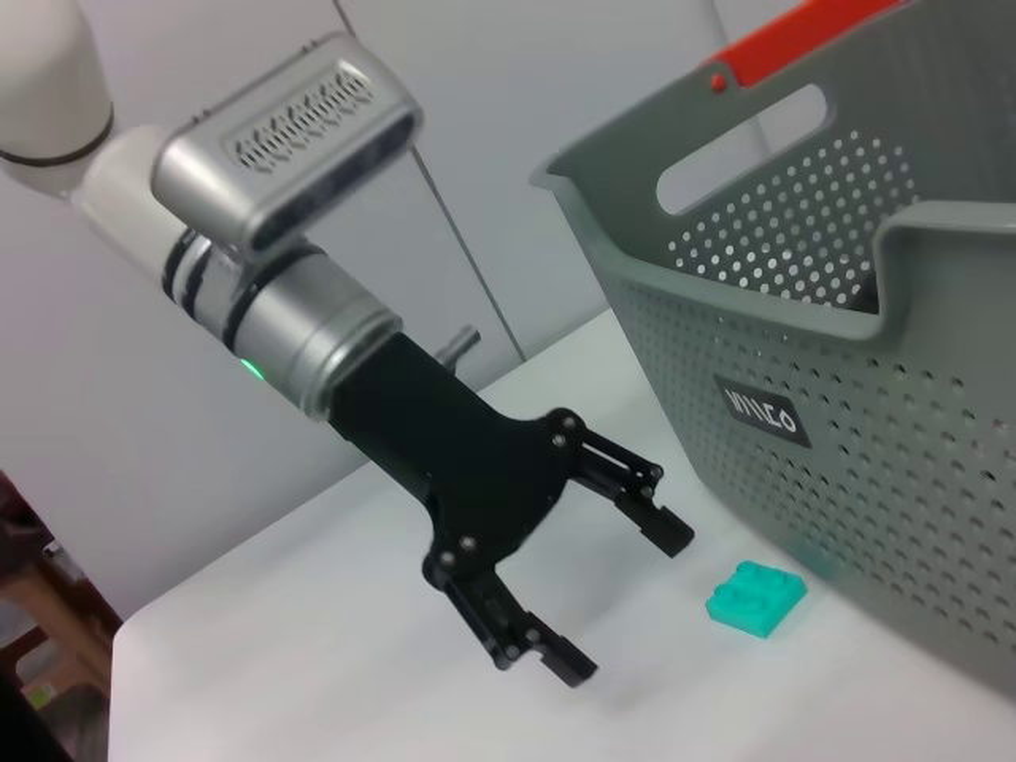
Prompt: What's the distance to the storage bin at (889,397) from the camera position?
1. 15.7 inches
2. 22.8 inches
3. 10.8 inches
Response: 3

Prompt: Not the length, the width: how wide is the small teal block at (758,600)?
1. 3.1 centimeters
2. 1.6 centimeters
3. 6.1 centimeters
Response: 1

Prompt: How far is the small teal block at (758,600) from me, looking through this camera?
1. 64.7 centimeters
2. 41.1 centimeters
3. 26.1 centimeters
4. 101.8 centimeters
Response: 2

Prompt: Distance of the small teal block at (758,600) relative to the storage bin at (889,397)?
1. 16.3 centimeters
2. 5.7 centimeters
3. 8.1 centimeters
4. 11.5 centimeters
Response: 1

